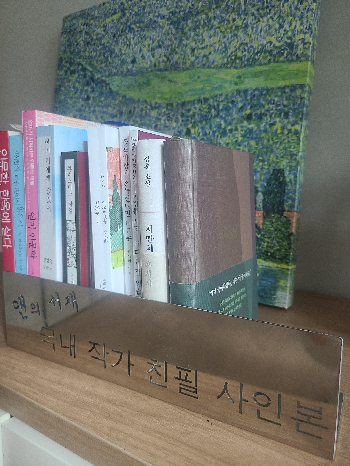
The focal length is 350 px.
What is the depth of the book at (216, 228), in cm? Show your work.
Edge pixels: (207, 144), (213, 311)
True size ≈ 14.7 cm
Size in pixels = √((213 - 207)² + (311 - 144)²) = 167 px
Distance from the camera = focal length · true size / size in pixels = 350 · 14.7 / 167 = 30.8 cm
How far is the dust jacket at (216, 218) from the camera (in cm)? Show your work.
Edge pixels: (207, 143), (211, 311)
True size ≈ 14.8 cm
Size in pixels = √((211 - 207)² + (311 - 143)²) = 168 px
Distance from the camera = focal length · true size / size in pixels = 350 · 14.8 / 168 = 30.8 cm
